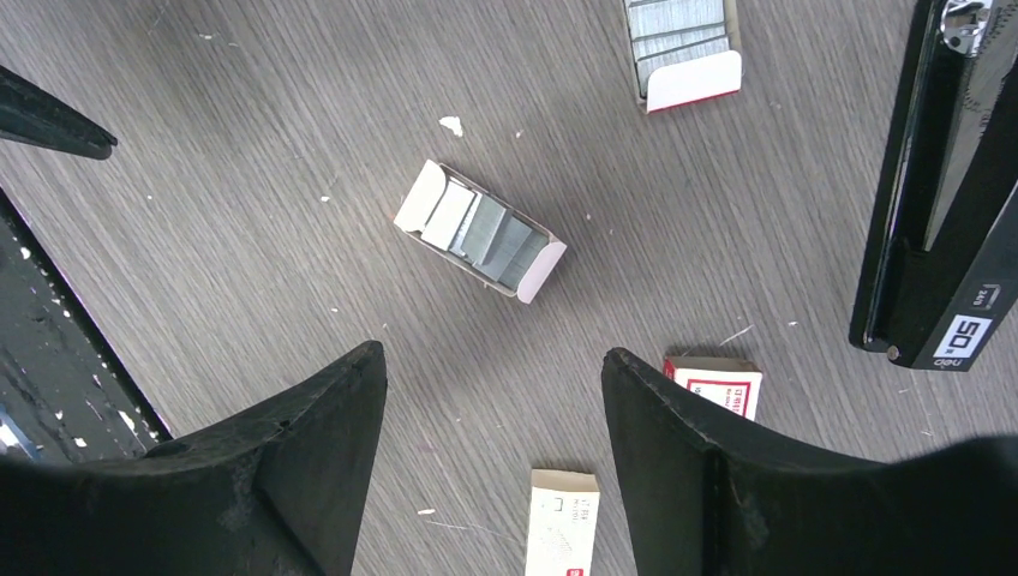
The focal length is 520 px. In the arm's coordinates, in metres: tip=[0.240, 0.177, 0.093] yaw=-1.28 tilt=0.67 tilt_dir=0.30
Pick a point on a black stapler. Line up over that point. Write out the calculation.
Black stapler: pixel (948, 180)
Going straight down, the gripper lands at: (496, 297)
Error right in the image ≈ 0.165 m
Error up in the image ≈ 0.050 m
Image right, in the arm's axes = (cos(yaw), sin(yaw)) = (cos(-1.28), sin(-1.28)) = (0.287, -0.958)
Image up, in the arm's axes = (-sin(yaw), cos(yaw)) = (0.958, 0.287)
Move = error right · image right + error up · image up = 0.165 · (0.287, -0.958) + 0.050 · (0.958, 0.287) = (0.095, -0.144) m
New position = tip + move = (0.240, 0.177) + (0.095, -0.144) = (0.335, 0.033) m
Distance to move = √(0.095² + (-0.144)²) = 0.173 m
Lined up already (within 0.02 m)? 0.173 ≥ 0.02, so no
